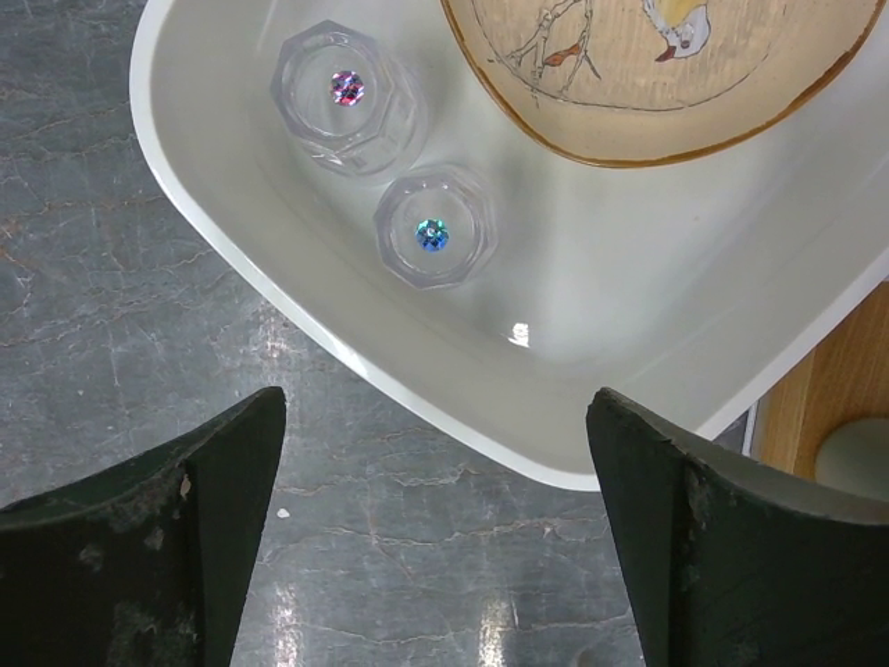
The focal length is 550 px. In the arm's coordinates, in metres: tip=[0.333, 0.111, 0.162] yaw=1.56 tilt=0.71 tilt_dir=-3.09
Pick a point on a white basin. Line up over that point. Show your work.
White basin: at (677, 285)
Where the gripper would land: (448, 323)
Offset right in the picture: about 0.119 m
Offset up in the picture: about 0.019 m
Picture right, in the arm's axes = (cos(yaw), sin(yaw)) = (cos(1.56), sin(1.56)) = (0.011, 1.000)
Picture up, in the arm's axes = (-sin(yaw), cos(yaw)) = (-1.000, 0.011)
Move = offset right * picture right + offset up * picture up = 0.119 * (0.011, 1.000) + 0.019 * (-1.000, 0.011) = (-0.018, 0.119) m
Goal = tip + move = (0.333, 0.111) + (-0.018, 0.119) = (0.315, 0.230) m
Distance to move = sqrt((-0.018)^2 + 0.119^2) = 0.120 m
Lined up before moving (within 0.02 m)? 0.120 >= 0.02, so no
